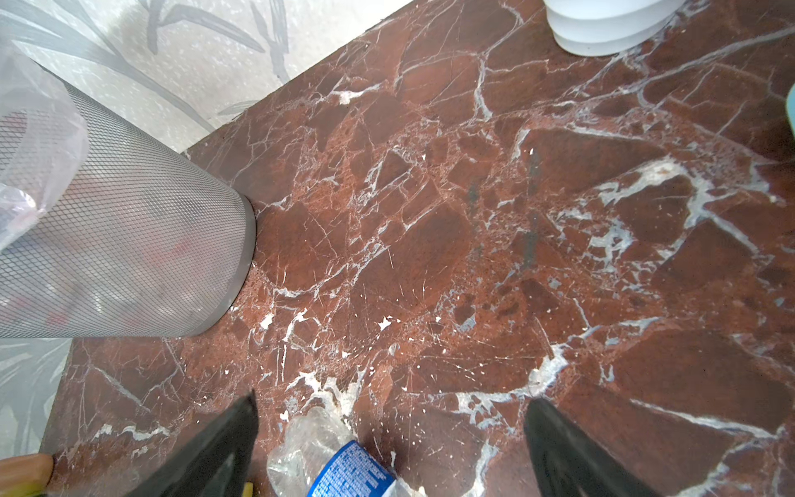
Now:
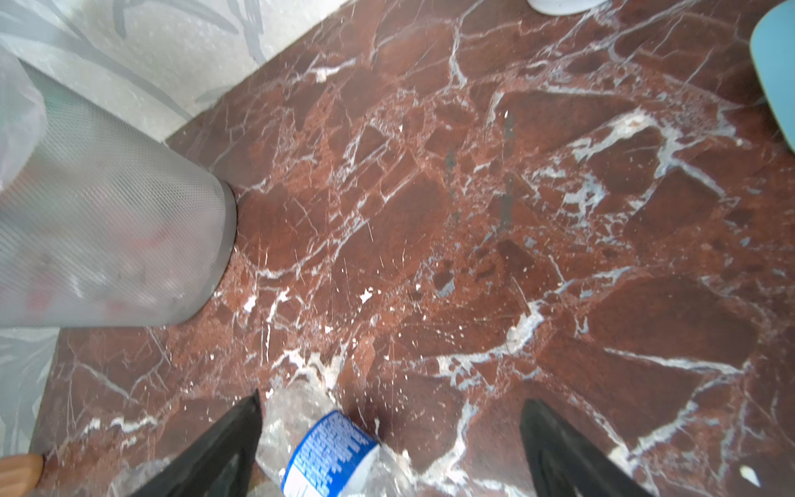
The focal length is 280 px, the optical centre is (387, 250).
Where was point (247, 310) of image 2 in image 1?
[264, 327]
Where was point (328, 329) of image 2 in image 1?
[345, 354]
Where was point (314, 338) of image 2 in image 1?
[330, 362]
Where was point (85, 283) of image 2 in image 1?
[105, 299]
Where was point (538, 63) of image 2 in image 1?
[565, 103]
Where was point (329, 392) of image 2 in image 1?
[345, 418]
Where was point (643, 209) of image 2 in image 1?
[672, 259]
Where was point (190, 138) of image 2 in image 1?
[211, 150]
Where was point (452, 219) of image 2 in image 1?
[474, 253]
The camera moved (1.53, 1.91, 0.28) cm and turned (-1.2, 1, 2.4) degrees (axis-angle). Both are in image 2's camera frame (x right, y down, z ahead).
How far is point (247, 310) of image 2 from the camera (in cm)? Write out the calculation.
In image 1: (264, 327)
Lens distortion: small
Without the rotation = (264, 327) rotated by (1.2, -1, -2.4) degrees = (262, 326)
Shift in y = 326 - 310 = 16 px
Pixels from centre = 326 - 250 = 76 px
Depth = (focal length × move down - pixels from centre × move ahead) / shift = (280 × 1.91 - 76 × 0.28) / 16 = (534.8 - 21.28) / 16 = 513.52 / 16 = 32.1 cm
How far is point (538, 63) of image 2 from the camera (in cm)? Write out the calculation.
In image 1: (565, 103)
Lens distortion: small, but non-square pixels can throw off triangulation
Depth by eye ≈ 24.1 cm
